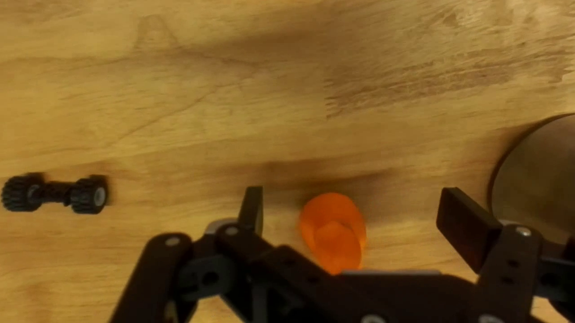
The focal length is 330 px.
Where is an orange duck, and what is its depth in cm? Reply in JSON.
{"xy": [333, 233], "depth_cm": 16.3}
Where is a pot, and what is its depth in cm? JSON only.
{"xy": [537, 179], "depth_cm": 16.5}
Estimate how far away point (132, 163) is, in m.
0.20
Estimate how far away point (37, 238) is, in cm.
21.4
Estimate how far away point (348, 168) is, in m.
0.20
